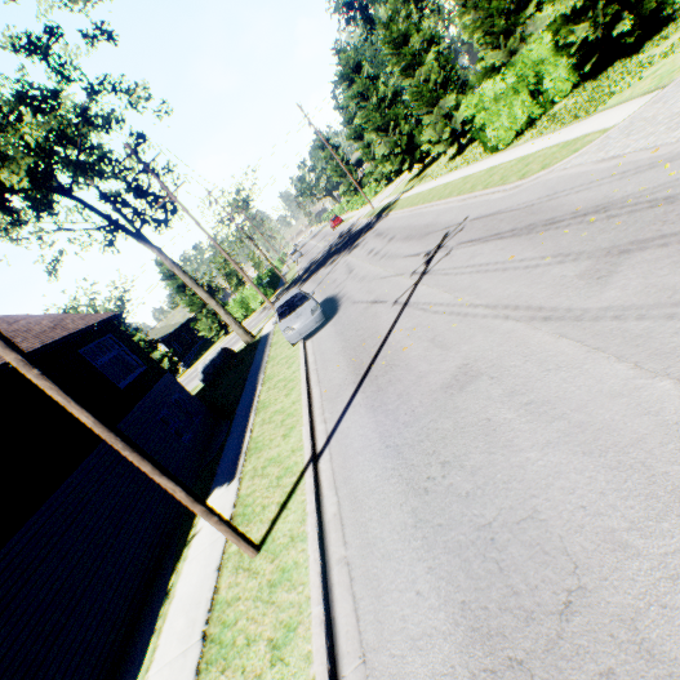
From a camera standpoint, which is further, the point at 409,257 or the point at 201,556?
the point at 409,257

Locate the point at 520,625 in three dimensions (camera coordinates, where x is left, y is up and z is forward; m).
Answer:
(-1.44, -2.27, 3.09)

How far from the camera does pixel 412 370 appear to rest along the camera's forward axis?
802 centimetres

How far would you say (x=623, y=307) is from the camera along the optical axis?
207 inches

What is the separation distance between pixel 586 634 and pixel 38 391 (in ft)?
48.3

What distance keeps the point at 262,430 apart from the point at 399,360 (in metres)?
4.58

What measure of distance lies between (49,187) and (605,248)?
89.1ft

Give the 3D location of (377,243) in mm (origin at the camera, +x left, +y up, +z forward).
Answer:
(-2226, 5542, 24438)

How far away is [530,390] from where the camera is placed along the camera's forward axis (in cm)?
521

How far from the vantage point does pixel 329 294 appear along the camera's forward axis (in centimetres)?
2178

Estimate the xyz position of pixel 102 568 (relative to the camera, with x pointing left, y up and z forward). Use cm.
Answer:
(593, -574, 1010)

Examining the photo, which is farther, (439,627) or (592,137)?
(592,137)

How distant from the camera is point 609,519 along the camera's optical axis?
3277mm

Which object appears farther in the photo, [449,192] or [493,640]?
[449,192]

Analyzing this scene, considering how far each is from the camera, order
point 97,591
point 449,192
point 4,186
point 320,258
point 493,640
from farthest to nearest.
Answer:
point 320,258 → point 4,186 → point 449,192 → point 97,591 → point 493,640

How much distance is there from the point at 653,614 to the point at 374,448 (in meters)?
4.39

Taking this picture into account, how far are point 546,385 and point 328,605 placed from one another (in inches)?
148

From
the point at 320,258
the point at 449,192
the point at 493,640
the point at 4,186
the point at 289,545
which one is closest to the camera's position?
the point at 493,640

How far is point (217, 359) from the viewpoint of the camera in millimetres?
27483

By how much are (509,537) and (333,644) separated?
2.19 m

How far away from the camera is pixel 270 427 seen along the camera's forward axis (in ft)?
35.7

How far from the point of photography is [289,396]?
11.9 meters

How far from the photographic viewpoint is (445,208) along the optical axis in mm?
18671
